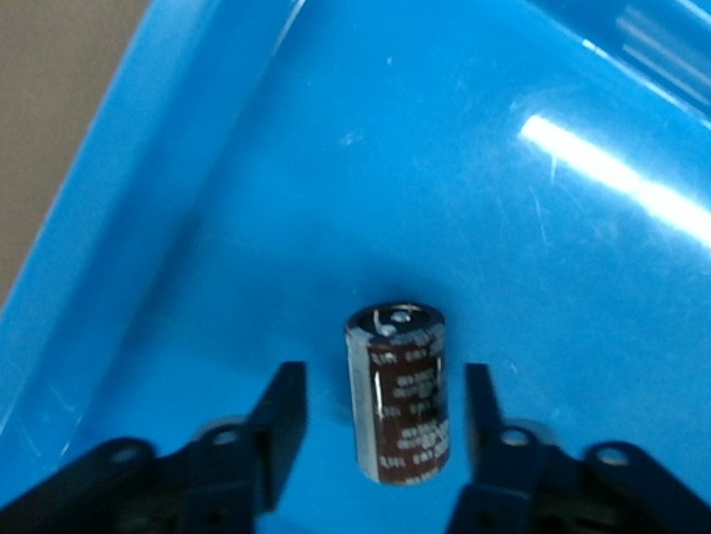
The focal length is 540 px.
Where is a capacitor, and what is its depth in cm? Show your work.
Pixel: (392, 339)
Edges: (393, 302), (401, 484)
Size in pixels = sqrt((401 - 393)**2 + (484 - 302)**2) = 182 px
Physical size ~ 5.3 cm
Depth = focal length * physical size / size in pixels = 540 * 5.3 / 182 = 15.7 cm
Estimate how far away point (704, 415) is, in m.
0.187
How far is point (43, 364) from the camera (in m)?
0.144
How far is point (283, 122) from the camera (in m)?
0.158
